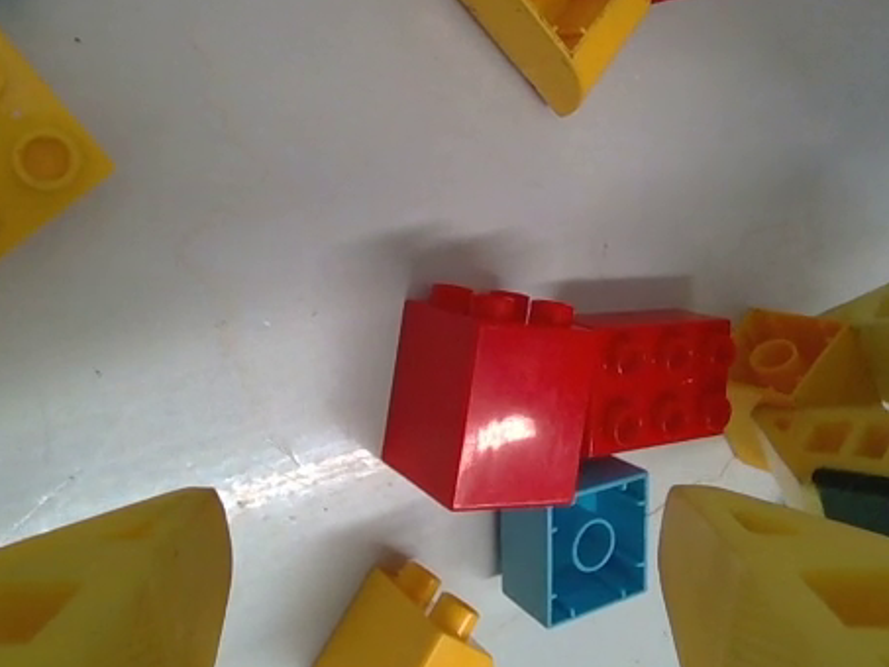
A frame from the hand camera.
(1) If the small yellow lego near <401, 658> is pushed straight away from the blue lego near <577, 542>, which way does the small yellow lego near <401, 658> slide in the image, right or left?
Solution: left
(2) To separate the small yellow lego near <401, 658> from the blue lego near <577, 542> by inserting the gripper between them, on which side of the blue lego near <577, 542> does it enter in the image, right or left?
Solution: left
